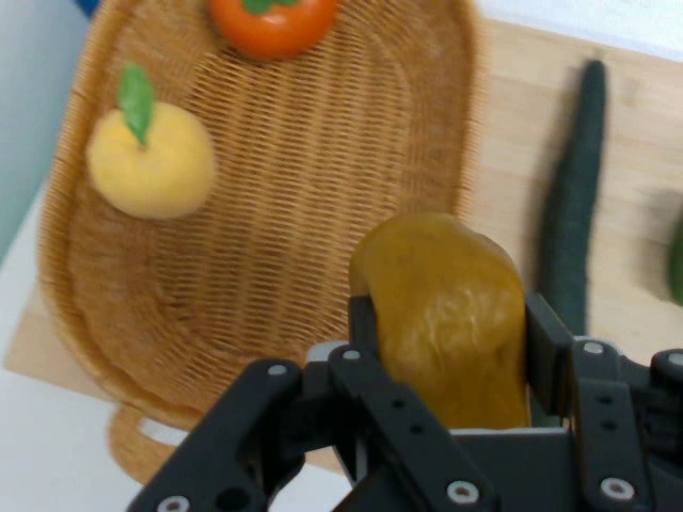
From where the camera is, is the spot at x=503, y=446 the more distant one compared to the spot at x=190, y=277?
No
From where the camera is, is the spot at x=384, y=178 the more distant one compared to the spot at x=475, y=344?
Yes
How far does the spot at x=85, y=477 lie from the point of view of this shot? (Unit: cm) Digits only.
45
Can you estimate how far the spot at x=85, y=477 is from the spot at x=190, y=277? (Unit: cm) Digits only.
15
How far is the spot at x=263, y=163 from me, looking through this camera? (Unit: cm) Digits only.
47
